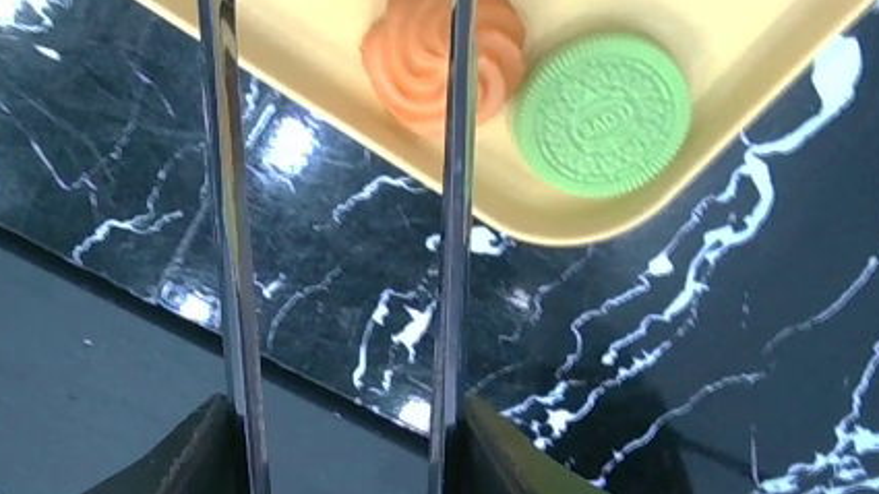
The orange swirl cookie at (x=441, y=50) lies roughly 3.9 inches from the fingertips.
Measured along the approach axis, the fingertips are short of the green cookie at (x=602, y=112) by 3.7 inches.
Compared with the jaws, the green cookie at (x=602, y=112) is off to the right.
